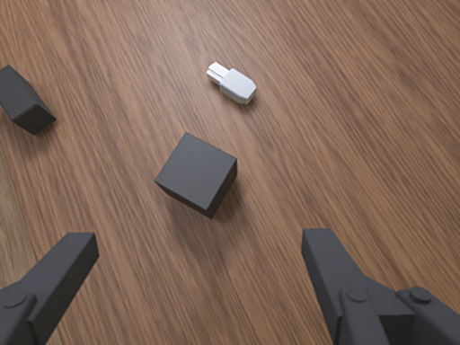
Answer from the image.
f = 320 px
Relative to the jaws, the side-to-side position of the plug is 13 millimeters right.
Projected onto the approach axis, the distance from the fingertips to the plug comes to 157 millimeters.
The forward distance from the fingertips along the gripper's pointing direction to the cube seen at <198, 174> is 88 millimeters.
